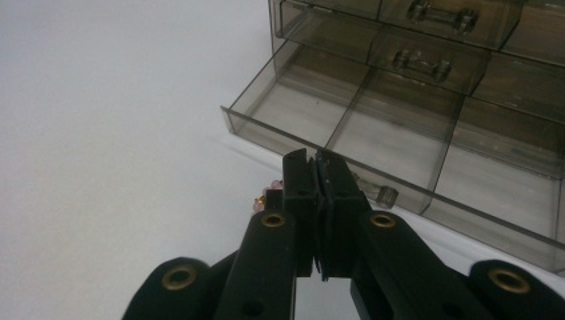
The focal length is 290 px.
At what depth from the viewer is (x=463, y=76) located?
0.591 feet

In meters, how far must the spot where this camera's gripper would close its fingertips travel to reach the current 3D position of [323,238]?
0.034

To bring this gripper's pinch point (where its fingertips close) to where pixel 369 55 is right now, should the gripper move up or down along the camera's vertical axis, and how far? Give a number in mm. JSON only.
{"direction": "up", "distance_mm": 80}

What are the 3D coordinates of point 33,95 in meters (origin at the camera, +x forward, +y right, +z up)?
(0.269, -0.232, 0.060)

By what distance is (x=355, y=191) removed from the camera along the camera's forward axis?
0.080 m

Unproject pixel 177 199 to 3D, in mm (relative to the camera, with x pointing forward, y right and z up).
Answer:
(200, -72, -27)

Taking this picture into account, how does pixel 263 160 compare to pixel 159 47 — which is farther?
pixel 159 47

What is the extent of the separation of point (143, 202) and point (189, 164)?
0.041m

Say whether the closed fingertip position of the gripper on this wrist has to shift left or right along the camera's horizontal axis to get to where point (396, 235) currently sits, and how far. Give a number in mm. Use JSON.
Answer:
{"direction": "right", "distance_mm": 18}

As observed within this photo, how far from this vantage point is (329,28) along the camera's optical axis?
0.206 metres

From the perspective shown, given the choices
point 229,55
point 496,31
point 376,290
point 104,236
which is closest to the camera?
point 376,290

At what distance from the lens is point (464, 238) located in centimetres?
17.3

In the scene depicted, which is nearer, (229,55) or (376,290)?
(376,290)

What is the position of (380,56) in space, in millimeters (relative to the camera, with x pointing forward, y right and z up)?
(201, 68, 72)

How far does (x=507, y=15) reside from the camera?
0.148 meters

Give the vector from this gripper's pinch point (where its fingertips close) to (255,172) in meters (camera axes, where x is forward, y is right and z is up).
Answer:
(0.097, -0.028, -0.003)

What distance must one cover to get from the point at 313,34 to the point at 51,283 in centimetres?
23.8

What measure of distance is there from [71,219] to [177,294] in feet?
0.621

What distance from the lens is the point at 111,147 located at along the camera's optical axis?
0.754 ft

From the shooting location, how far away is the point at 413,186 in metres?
0.163

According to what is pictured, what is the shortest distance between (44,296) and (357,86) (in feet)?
0.863

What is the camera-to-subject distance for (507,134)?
0.699 feet

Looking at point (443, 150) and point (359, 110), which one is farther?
point (359, 110)

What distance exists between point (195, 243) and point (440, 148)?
0.599 ft

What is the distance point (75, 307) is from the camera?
165 millimetres

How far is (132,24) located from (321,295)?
345 mm

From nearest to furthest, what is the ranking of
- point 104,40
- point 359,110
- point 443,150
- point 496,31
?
point 496,31
point 443,150
point 359,110
point 104,40
